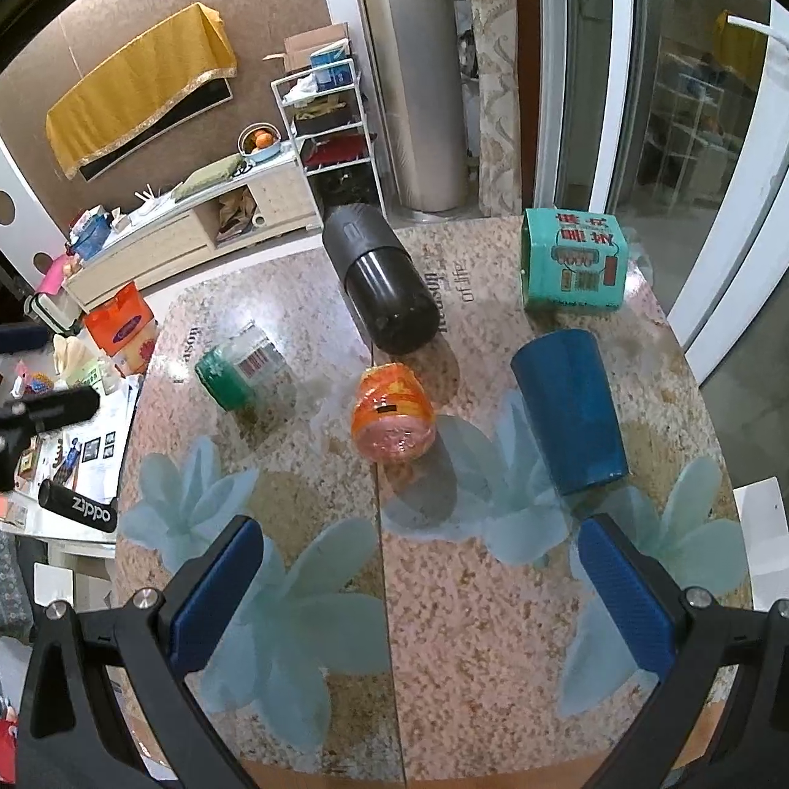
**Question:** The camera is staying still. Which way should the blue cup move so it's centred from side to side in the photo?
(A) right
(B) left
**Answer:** (B)

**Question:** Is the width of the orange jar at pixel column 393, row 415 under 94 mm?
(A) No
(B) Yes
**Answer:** (B)

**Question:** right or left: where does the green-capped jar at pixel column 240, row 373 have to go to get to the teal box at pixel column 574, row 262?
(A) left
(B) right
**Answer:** (B)

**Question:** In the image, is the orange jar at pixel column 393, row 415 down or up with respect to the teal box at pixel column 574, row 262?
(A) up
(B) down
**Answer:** (B)

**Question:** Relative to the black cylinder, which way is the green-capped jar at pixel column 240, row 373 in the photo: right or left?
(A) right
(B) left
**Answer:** (B)

